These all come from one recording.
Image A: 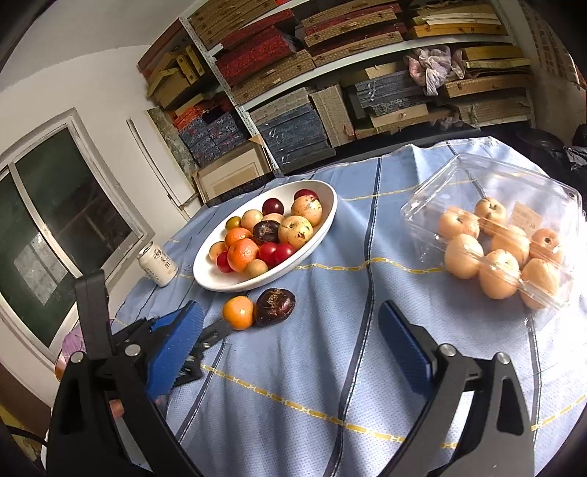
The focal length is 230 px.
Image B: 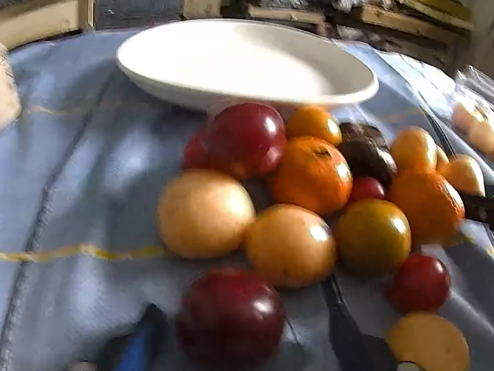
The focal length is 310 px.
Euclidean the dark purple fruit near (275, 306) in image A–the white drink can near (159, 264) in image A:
0.321 m.
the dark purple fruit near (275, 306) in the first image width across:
0.043 m.
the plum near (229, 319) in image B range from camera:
0.099 m.
